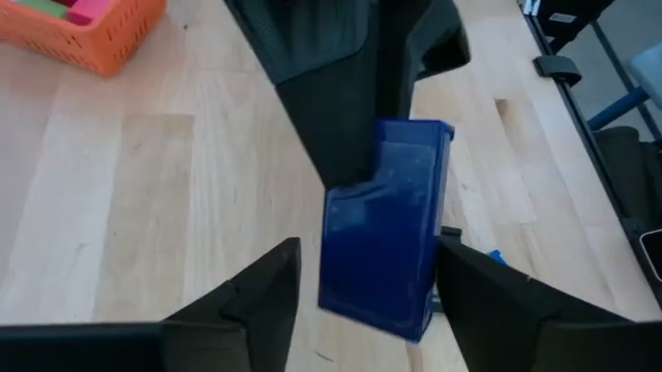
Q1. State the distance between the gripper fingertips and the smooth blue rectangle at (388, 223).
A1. I'd put it at 2.2 centimeters.

